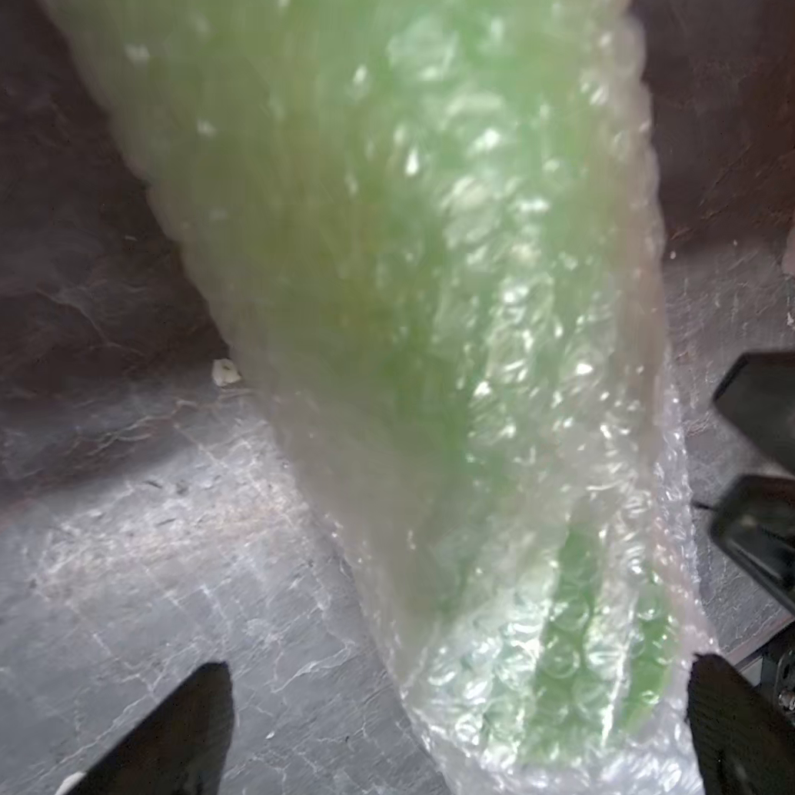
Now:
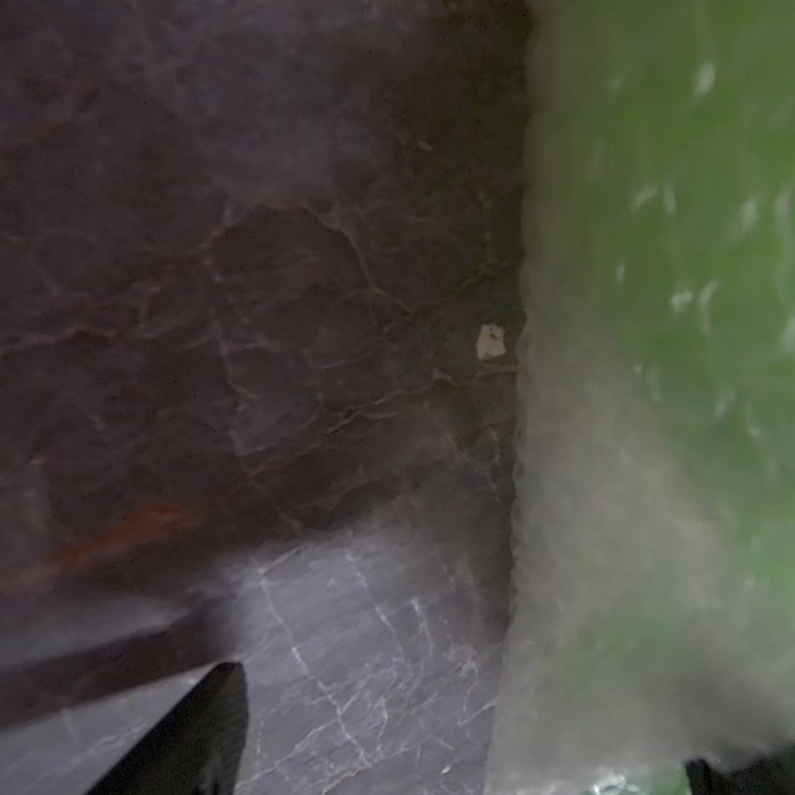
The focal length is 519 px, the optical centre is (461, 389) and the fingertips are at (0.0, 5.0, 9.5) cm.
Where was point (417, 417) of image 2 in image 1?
[170, 436]
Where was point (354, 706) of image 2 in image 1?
[164, 681]
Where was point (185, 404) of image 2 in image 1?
out of view
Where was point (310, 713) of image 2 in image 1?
[121, 690]
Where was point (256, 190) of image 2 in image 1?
out of view
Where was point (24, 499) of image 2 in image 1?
out of view
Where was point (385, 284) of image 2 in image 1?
[118, 339]
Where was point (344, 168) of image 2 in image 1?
[64, 261]
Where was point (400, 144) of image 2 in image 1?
[109, 239]
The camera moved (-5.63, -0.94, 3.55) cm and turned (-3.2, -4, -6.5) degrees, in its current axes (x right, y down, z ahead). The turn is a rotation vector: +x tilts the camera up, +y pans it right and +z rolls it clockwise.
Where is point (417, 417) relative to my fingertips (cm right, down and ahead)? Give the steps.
Match in image 1: (170, 436)
Lens distortion: small
Corrected for the turn = (170, 436) rotated by (3.2, 4, 6.5) degrees = (215, 376)
Shift in x = 215 − 417 = -202 px
Pixels from centre = 215 − 461 = -246 px
Depth = (focal length × move right − pixels from centre × move ahead) ÷ shift = (519 × (-5.63) − (-246) × 3.55) ÷ (-202) = (-2921.97 − (-873.3)) ÷ (-202) = -2048.67 ÷ (-202) = 10.1 cm
Right of the camera = (x − centre x) × depth ÷ focal length = (417 − 461) × 10.1 ÷ 519 = -0.9 cm
Down from the camera = (y − centre y) × depth ÷ focal length = (417 − 389) × 10.1 ÷ 519 = 0.5 cm
Offset = (right, down, depth) − fingertips = (-0.9, 0.5, 10.1) − (0.0, 5.0, 9.5) = (-0.9, -4.5, 0.6) cm
Between the fingers? no
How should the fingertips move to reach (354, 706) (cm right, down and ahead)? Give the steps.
Match in image 1: (164, 681)
Lens distortion: small
Corrected for the turn = (164, 681) rotated by (3.2, 4, 6.5) degrees = (190, 603)
Shift in x = 190 − 354 = -164 px
Pixels from centre = 190 − 461 = -271 px
Depth = (focal length × move right − pixels from centre × move ahead) ÷ shift = (519 × (-5.63) − (-271) × 3.55) ÷ (-164) = (-2921.97 − (-962.05)) ÷ (-164) = -1959.92 ÷ (-164) = 12.0 cm
Right of the camera ≈ -2.5 cm
Down from the camera ≈ 6.9 cm
Offset = (right, down, depth) − fingertips = (-2.5, 6.9, 12.0) − (0.0, 5.0, 9.5) = (-2.5, 1.9, 2.5) cm
Between the fingers? no
